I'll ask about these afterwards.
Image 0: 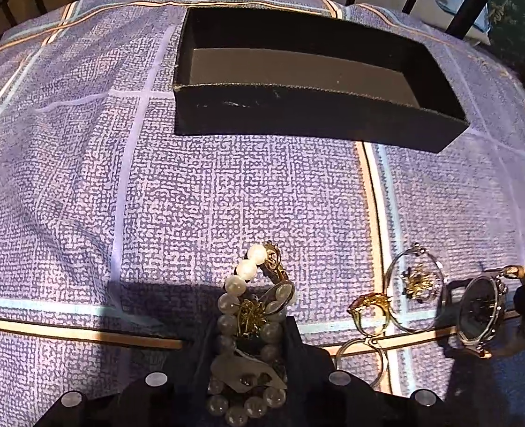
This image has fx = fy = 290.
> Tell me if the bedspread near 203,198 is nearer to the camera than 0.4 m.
yes
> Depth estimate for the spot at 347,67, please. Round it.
0.22 m
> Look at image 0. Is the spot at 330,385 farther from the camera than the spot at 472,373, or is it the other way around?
the spot at 472,373
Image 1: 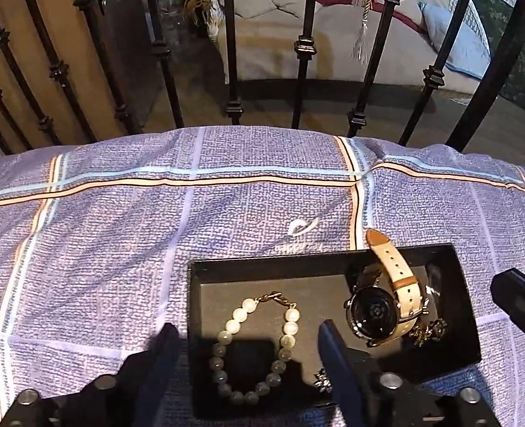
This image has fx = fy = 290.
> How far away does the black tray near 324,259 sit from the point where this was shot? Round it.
0.18 m
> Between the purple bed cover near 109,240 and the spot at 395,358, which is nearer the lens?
the spot at 395,358
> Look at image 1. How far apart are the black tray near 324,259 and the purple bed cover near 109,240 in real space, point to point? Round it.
0.17 m
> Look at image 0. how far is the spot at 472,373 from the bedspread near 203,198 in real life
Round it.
0.21 m
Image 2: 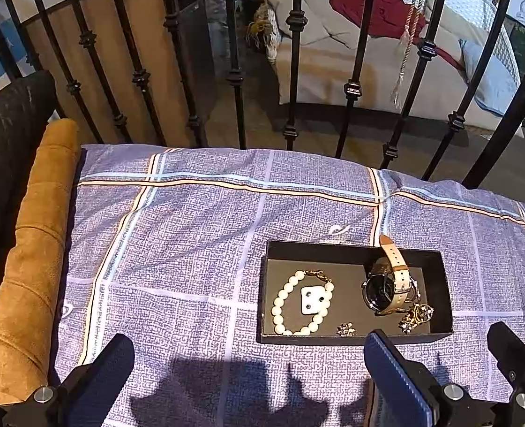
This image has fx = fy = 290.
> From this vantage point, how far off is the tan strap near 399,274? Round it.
0.24 m
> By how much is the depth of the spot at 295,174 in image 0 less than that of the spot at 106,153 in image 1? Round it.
0.09 m
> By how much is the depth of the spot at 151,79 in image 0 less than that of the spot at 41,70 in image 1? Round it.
0.21 m
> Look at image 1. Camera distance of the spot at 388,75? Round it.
0.83 m
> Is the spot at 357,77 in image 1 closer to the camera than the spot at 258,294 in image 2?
no
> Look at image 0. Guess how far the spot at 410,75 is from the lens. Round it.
0.22 m
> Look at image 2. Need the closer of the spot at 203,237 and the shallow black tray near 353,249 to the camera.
the shallow black tray near 353,249
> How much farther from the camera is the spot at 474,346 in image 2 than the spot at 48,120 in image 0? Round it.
0.08 m
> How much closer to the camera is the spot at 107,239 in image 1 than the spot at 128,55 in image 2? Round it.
0.30 m
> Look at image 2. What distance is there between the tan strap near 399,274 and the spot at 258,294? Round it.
0.14 m
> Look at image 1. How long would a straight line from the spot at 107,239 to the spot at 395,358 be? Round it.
0.25 m
